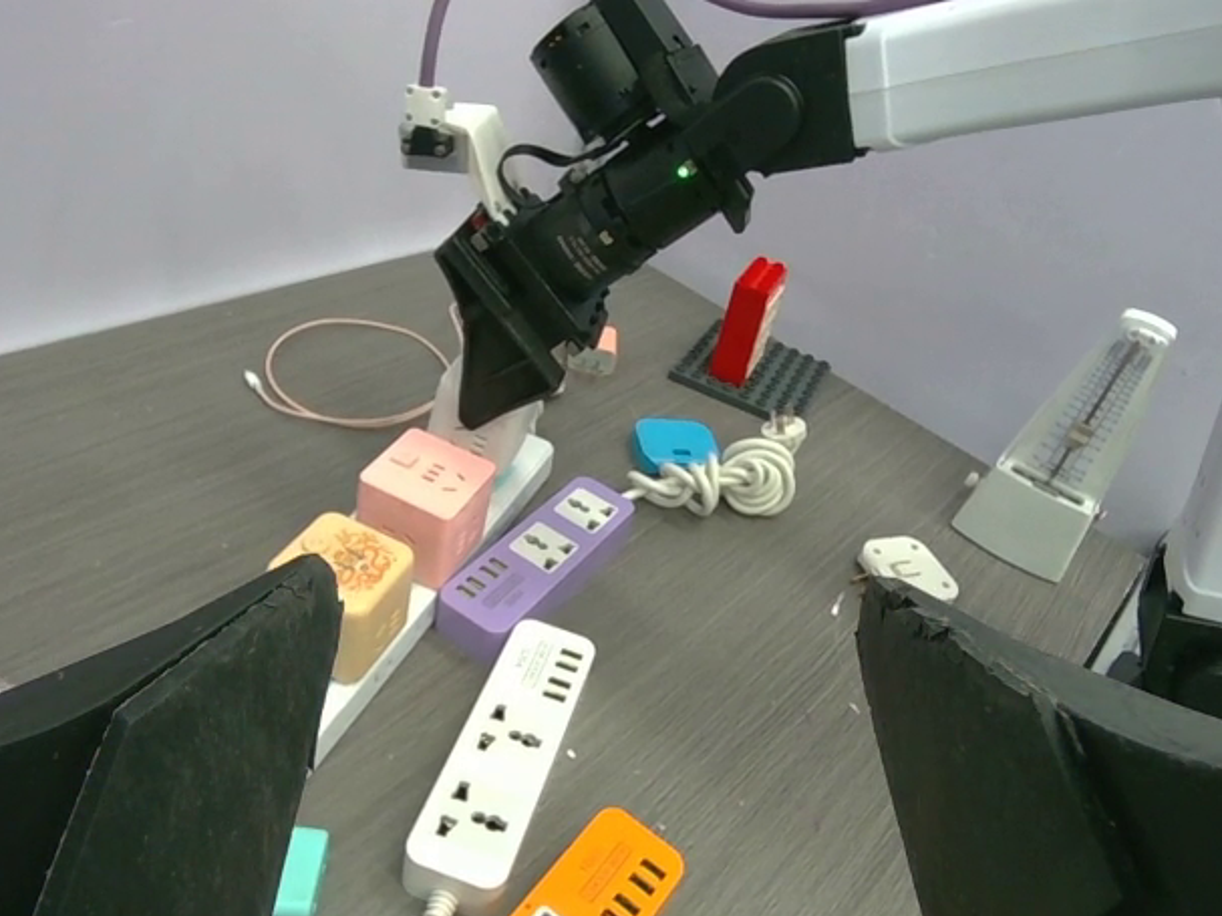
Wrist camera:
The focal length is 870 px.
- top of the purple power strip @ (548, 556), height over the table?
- 3.1 centimeters
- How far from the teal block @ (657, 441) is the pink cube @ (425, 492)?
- 25.5 centimeters
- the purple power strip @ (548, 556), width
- 5.5 centimeters
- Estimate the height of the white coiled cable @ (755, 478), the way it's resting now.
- 4.7 centimeters
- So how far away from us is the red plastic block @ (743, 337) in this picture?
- 76.7 centimeters
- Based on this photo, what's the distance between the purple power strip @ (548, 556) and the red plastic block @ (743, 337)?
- 32.1 centimeters
